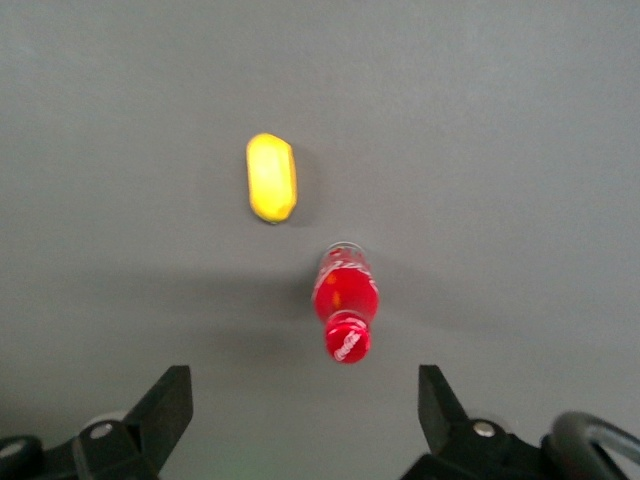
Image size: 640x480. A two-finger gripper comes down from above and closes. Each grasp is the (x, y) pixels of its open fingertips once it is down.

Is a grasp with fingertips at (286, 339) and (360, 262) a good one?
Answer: No

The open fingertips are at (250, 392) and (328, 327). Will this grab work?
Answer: No

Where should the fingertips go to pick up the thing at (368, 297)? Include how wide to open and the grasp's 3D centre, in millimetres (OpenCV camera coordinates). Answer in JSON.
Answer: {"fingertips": [[287, 333], [395, 289]], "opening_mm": 72, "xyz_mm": [10, 44, 238]}

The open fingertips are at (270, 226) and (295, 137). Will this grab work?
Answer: Yes

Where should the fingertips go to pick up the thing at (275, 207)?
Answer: [[243, 178], [307, 178]]

